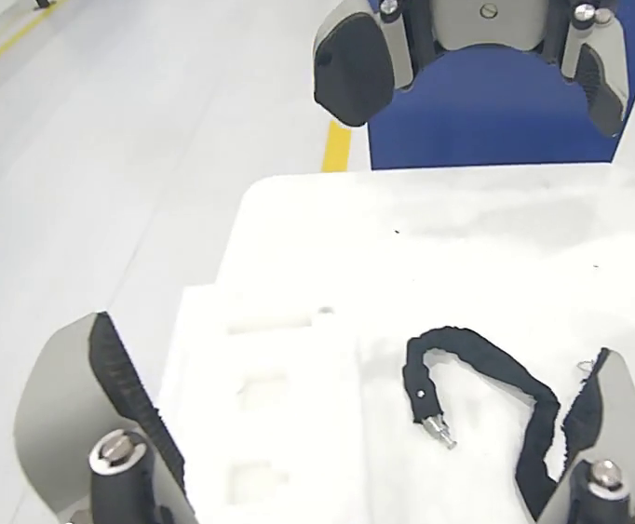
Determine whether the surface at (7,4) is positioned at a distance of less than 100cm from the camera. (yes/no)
no
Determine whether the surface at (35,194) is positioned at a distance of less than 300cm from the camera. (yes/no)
yes
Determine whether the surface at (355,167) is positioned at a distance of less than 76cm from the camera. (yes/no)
no
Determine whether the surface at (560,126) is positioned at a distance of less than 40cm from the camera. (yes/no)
no
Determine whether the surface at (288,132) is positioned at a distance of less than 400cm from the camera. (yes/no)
yes
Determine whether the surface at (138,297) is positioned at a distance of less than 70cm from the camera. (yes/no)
no
